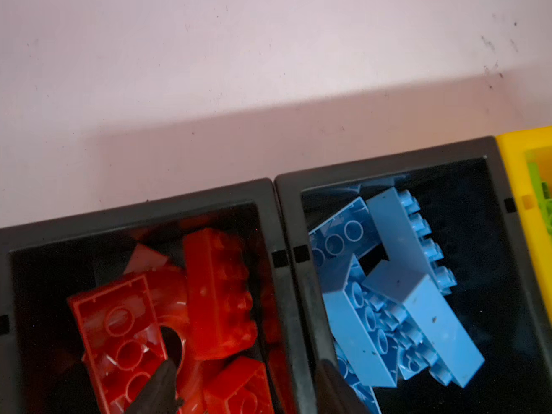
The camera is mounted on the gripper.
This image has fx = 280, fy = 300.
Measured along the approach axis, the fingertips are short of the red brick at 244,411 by 0.031 m.
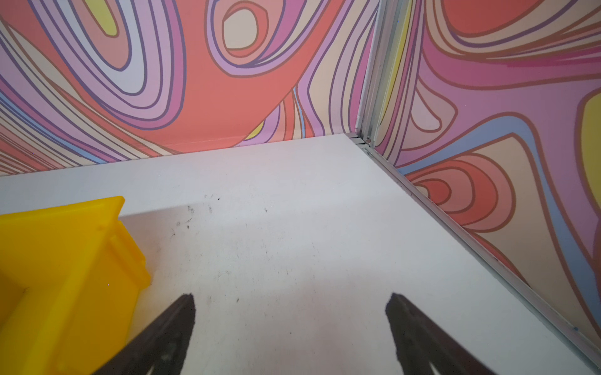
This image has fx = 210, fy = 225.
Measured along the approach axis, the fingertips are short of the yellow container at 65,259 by 0.077 m.
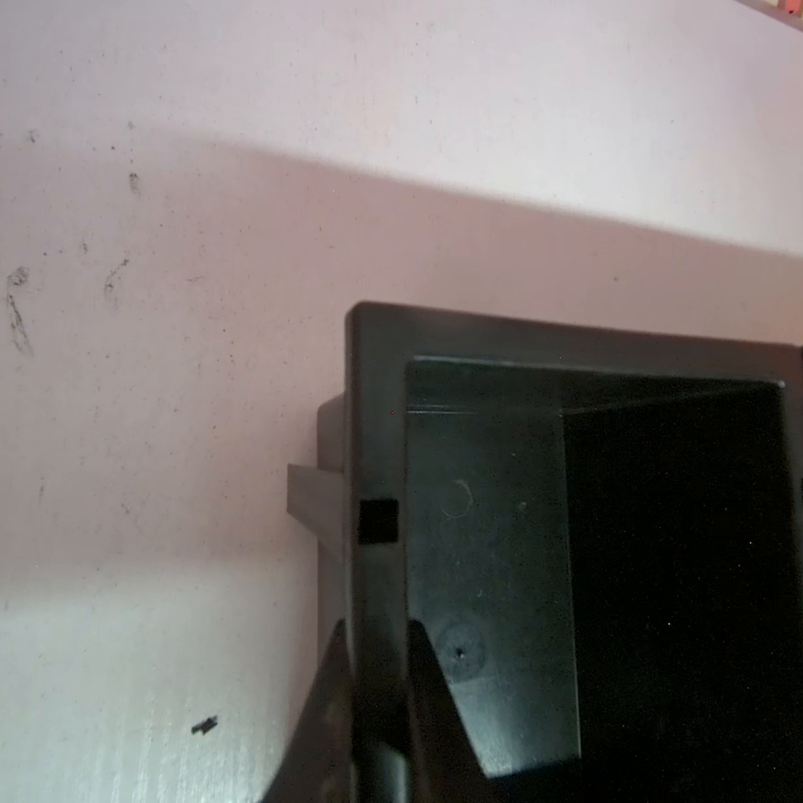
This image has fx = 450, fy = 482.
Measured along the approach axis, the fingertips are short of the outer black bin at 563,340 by 0.029 m.
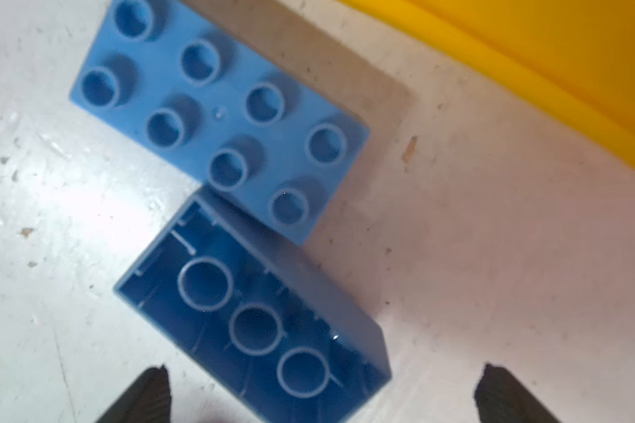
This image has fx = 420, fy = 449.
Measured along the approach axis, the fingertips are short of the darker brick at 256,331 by 0.015 m.
